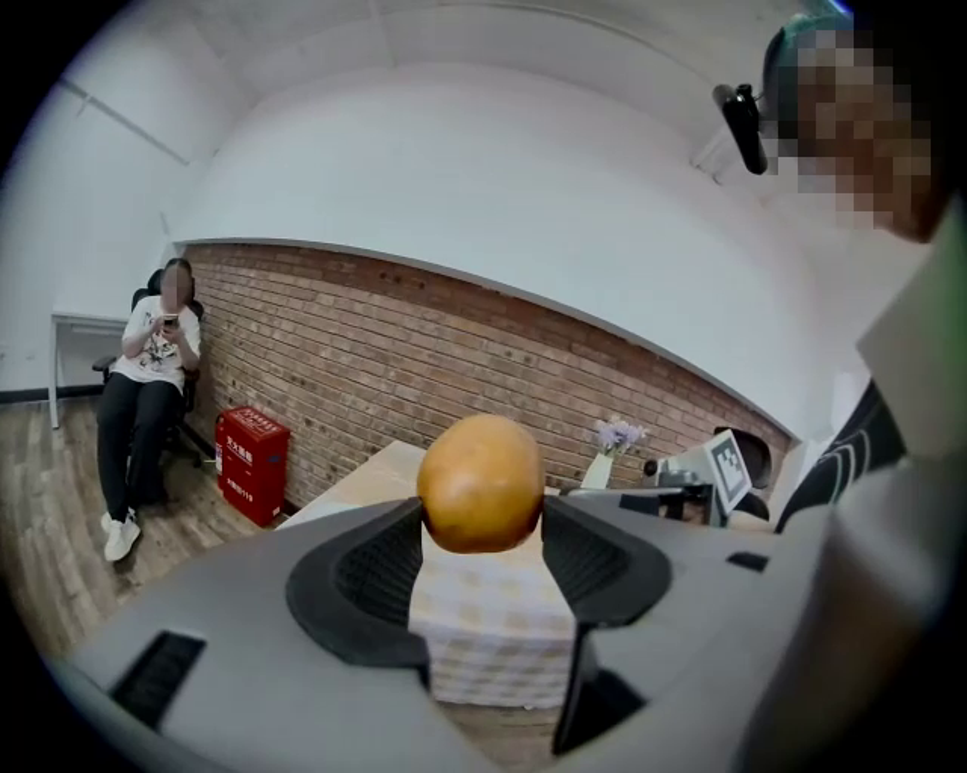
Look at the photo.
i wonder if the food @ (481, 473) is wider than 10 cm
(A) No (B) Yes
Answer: A
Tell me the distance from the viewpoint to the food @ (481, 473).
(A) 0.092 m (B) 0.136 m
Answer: A
